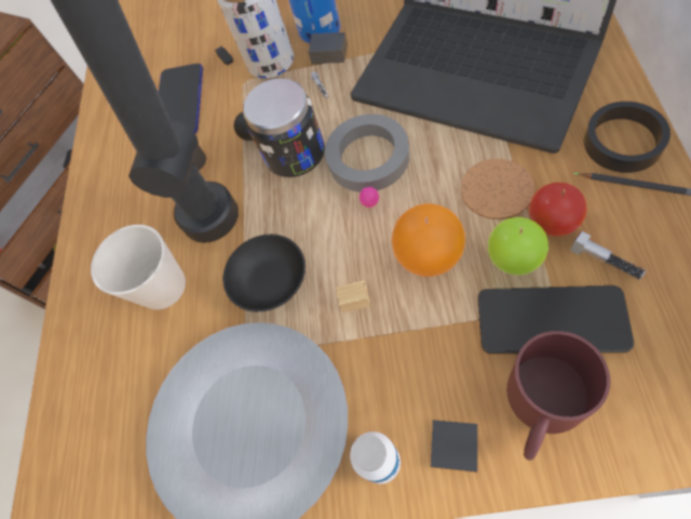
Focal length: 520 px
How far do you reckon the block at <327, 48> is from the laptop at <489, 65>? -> 0.241m
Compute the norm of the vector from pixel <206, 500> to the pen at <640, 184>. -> 0.607m
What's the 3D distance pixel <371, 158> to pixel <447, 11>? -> 0.282m
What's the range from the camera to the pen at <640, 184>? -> 0.618m
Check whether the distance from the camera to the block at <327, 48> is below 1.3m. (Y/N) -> Y
